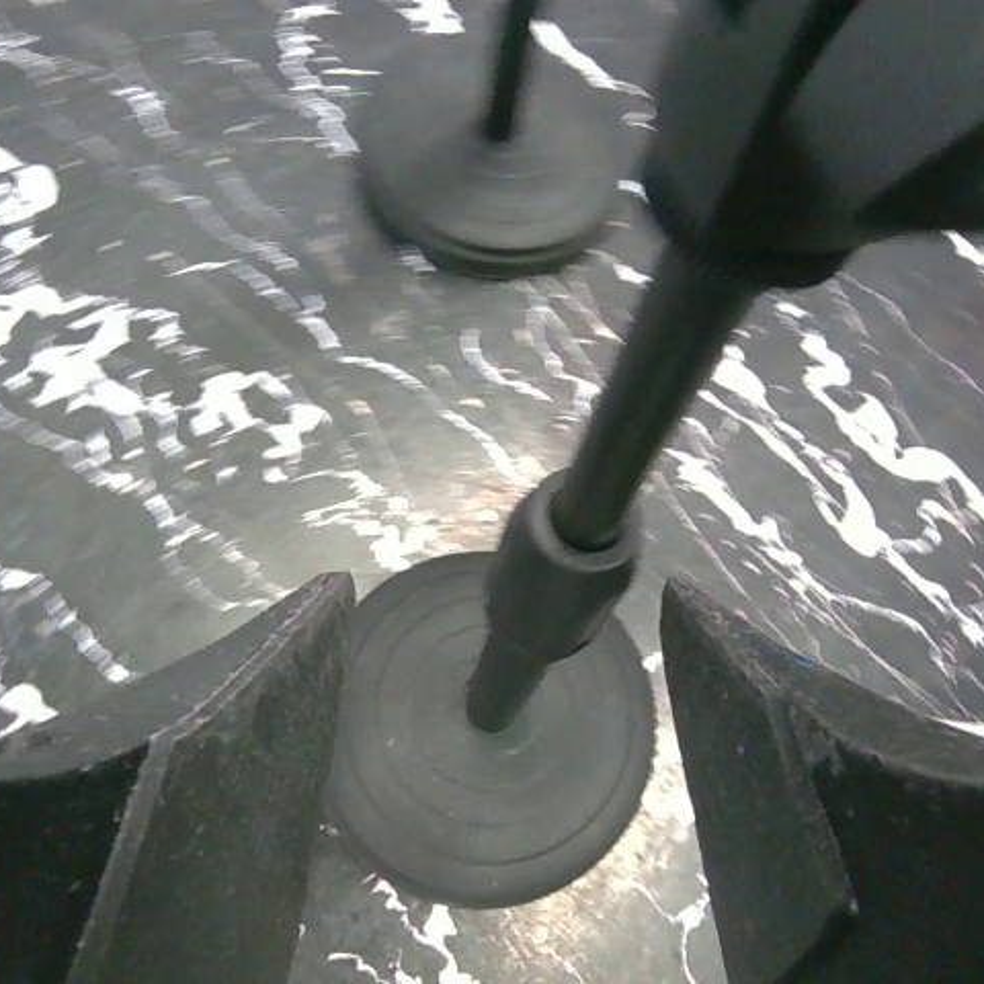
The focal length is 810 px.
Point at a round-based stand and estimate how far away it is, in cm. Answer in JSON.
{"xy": [493, 210], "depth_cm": 31.2}
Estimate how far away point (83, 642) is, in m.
0.251
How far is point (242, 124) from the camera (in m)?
0.321
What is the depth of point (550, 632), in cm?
16.2
